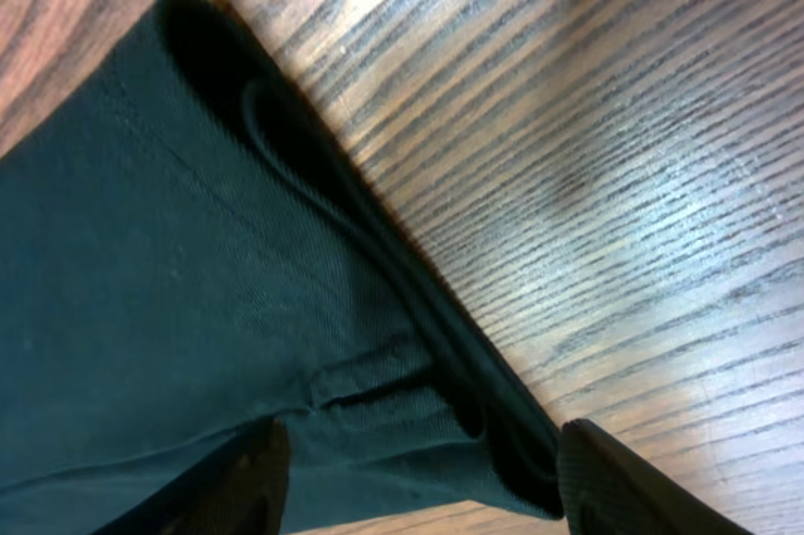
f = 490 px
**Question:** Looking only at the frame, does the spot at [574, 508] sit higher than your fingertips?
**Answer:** No.

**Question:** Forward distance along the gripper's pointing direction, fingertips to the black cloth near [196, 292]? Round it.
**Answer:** Approximately 5 cm.

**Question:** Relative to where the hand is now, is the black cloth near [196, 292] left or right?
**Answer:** The answer is left.

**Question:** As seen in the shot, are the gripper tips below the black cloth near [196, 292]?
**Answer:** Yes.

